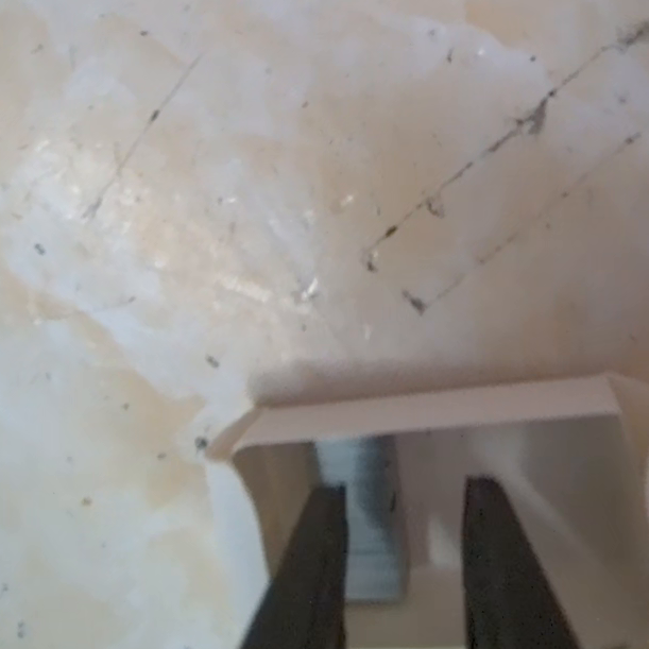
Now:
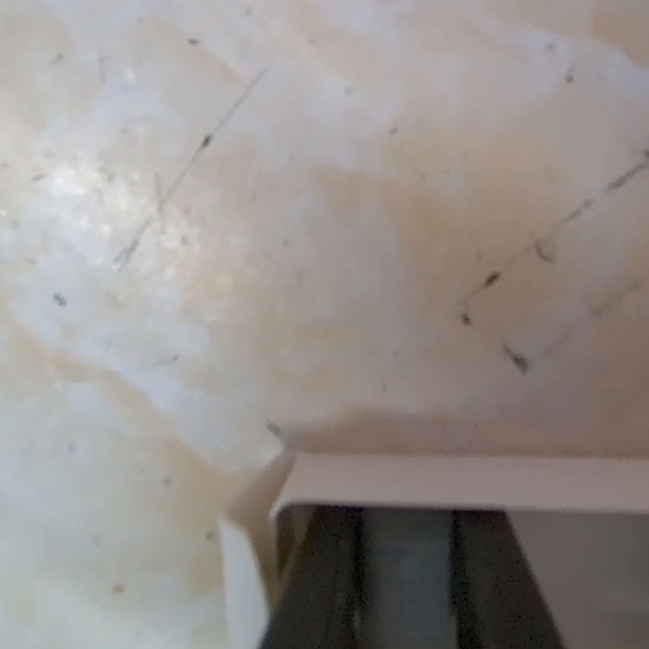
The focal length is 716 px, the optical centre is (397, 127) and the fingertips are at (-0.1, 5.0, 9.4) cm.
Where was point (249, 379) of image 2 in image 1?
[191, 318]
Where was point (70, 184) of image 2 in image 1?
[48, 152]
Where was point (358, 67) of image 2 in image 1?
[275, 51]
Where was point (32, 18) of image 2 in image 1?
[18, 16]
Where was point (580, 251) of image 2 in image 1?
[464, 207]
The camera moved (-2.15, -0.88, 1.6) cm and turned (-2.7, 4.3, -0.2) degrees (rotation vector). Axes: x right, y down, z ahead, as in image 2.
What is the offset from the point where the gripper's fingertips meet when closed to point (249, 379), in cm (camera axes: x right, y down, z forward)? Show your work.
In image 1: (191, 318)
Lens distortion: small
Without the rotation = (191, 318) rotated by (2.7, -4.3, 0.2) degrees = (134, 286)
Shift in x = 134 - 249 = -115 px
Pixels from centre = 134 - 397 = -263 px
Depth = (focal length · move right - pixels from centre · move ahead) / shift = (716 · (-2.15) - (-263) · 1.6) / (-115) = (-1539.4 - (-420.8)) / (-115) = -1118.6 / (-115) = 9.7 cm
Right of the camera ≈ -2.0 cm
Down from the camera ≈ 3.2 cm
From the fingertips = (right, down, depth) - fingertips = (-2.0, 3.2, 9.7) - (-0.1, 5.0, 9.4) = (-1.9, -1.8, 0.3) cm
Between the fingers? maybe
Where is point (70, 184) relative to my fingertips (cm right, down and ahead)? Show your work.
In image 1: (48, 152)
Lens distortion: small
Without the rotation = (48, 152) rotated by (2.7, -4.3, 0.2) degrees = (-21, 117)
Shift in x = -21 - 70 = -91 px
Pixels from centre = -21 - 397 = -418 px
Depth = (focal length · move right - pixels from centre · move ahead) / shift = (716 · (-2.15) - (-418) · 1.6) / (-91) = (-1539.4 - (-668.8)) / (-91) = -870.6 / (-91) = 9.6 cm
Right of the camera = (x - centre x) · depth / focal length = (70 - 397) · 9.6 / 716 = -4.4 cm
Down from the camera = (y - centre y) · depth / focal length = (184 - 127) · 9.6 / 716 = 0.8 cm
From the fingertips = (right, down, depth) - fingertips = (-4.4, 0.8, 9.6) - (-0.1, 5.0, 9.4) = (-4.3, -4.2, 0.2) cm
Between the fingers? no
